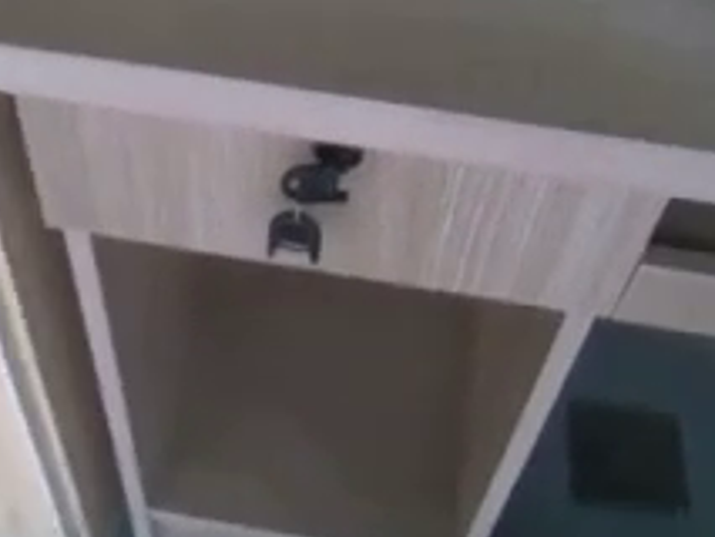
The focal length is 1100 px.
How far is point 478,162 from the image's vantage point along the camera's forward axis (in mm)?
444

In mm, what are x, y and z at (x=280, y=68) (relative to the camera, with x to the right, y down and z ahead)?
(-31, -78, 430)

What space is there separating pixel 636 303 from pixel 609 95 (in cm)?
13.2

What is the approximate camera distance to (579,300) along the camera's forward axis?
1.758 feet

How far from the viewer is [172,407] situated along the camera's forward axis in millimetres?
858

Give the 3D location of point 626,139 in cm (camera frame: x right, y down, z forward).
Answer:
(10.1, -5.0, 42.9)

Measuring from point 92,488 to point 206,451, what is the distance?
0.10 m

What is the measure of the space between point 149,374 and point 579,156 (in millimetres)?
405

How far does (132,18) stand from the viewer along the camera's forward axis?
43.7cm

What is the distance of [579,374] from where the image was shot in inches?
43.39

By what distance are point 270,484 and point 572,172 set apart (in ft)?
1.70

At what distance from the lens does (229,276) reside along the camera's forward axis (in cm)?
99.9

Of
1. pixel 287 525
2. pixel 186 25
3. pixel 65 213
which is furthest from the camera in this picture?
pixel 287 525

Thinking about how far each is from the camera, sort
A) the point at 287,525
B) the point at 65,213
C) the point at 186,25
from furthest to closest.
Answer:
the point at 287,525
the point at 65,213
the point at 186,25

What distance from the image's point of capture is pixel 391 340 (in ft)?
3.19

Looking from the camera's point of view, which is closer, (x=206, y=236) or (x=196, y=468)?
(x=206, y=236)

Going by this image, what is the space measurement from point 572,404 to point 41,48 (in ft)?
2.50

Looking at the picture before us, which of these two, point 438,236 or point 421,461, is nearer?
point 438,236

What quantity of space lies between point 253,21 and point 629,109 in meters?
0.15

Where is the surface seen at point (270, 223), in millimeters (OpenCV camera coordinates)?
(-39, -20, 484)

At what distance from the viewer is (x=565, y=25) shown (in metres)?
0.46

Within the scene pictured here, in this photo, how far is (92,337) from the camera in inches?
25.08
